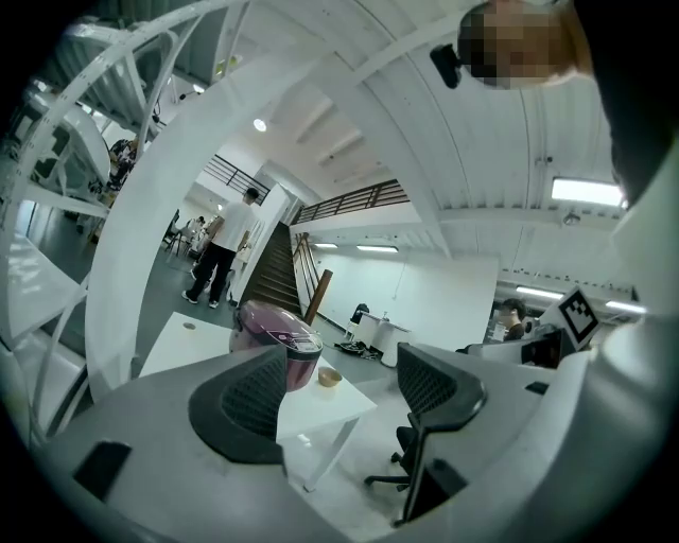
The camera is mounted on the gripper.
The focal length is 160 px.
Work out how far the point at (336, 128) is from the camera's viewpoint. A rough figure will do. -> 4.8 m.
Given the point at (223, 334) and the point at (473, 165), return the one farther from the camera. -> The point at (473, 165).
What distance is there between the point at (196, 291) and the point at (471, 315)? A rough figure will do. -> 4.2 m.
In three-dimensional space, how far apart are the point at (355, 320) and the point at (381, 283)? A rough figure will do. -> 1.1 m.
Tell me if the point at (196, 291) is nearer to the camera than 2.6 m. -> Yes.
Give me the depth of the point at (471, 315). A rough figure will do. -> 2.3 m.
